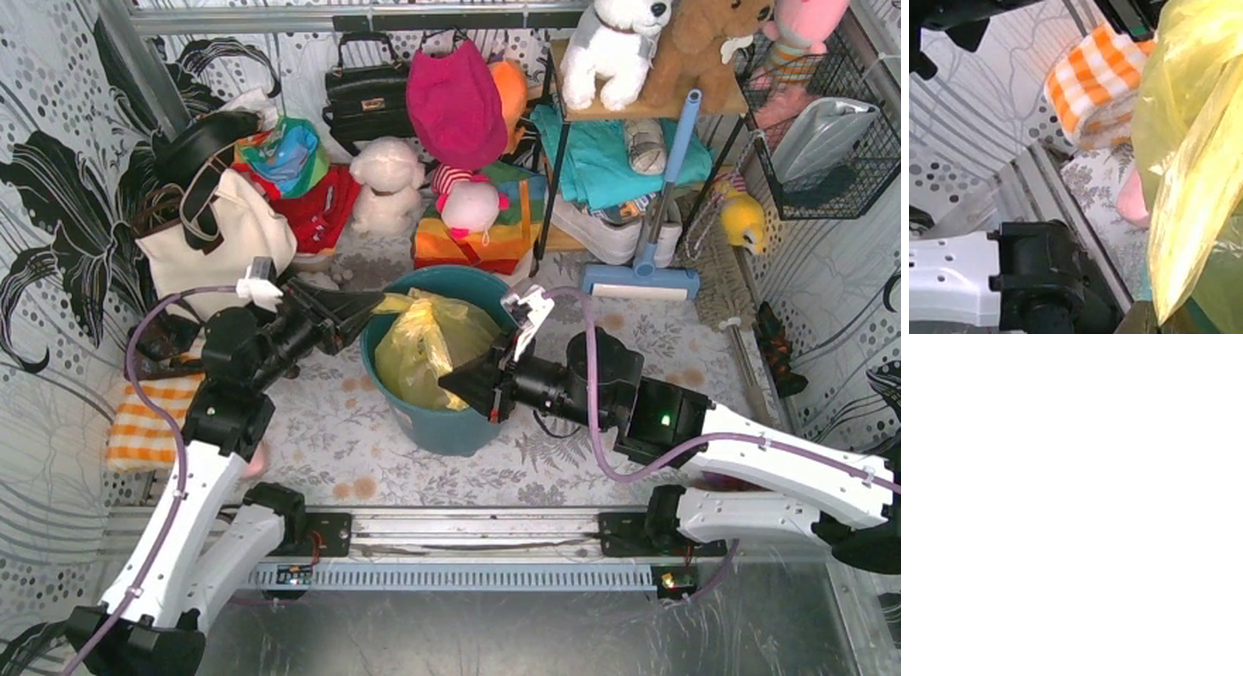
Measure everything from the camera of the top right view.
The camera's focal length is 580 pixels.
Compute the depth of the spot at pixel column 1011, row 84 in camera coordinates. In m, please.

0.77 meters.

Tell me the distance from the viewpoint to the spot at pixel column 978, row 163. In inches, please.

32 inches.

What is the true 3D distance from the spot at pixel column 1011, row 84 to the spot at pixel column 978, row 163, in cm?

12 centimeters.

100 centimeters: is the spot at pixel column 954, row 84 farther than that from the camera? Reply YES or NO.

NO.

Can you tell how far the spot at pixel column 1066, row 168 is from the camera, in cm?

75 centimeters.

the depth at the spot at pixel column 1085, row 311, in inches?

19 inches.

